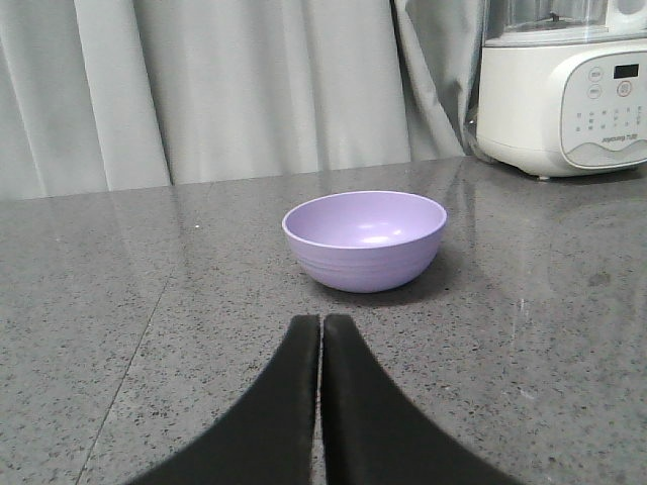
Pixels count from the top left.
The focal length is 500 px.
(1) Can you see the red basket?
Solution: No
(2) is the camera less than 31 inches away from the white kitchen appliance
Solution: Yes
